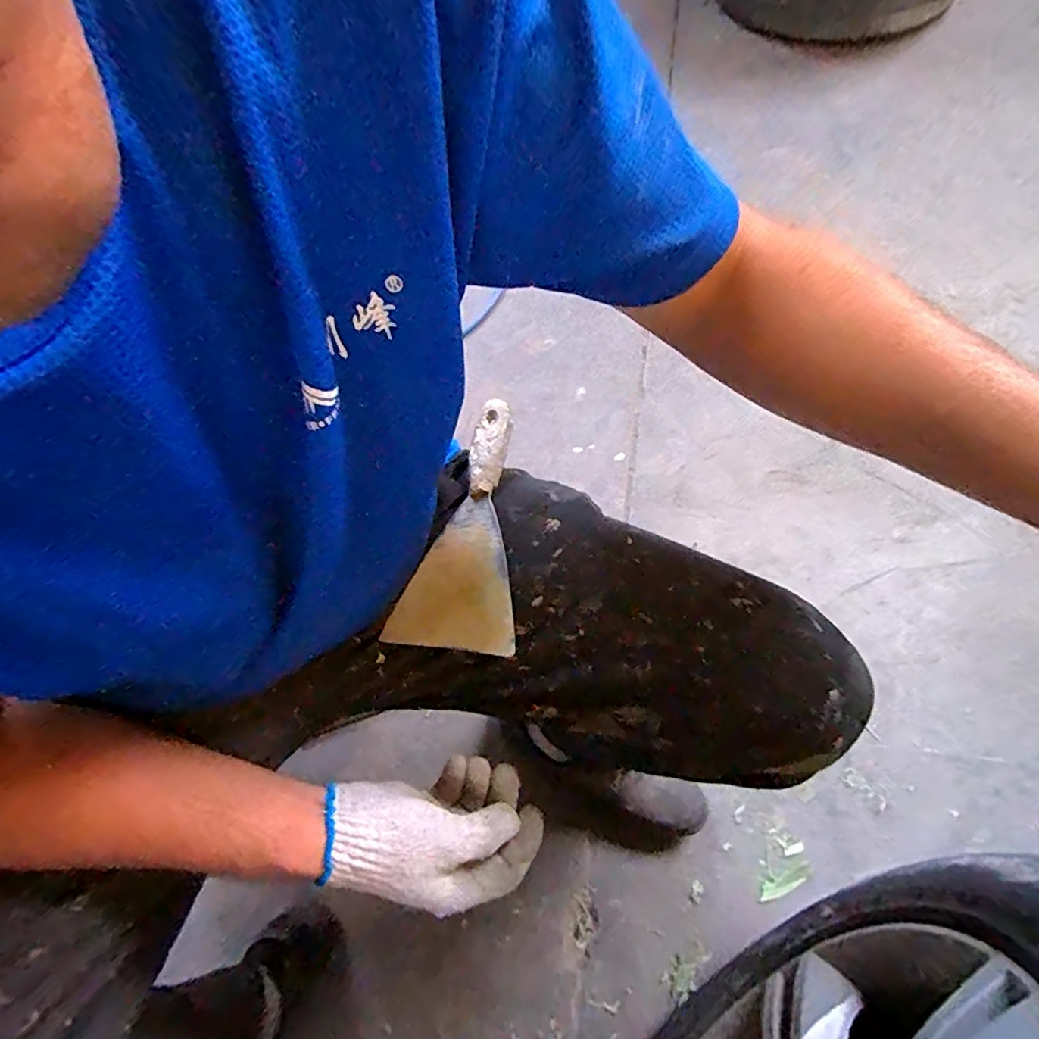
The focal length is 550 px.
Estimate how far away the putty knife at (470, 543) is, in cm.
42.4
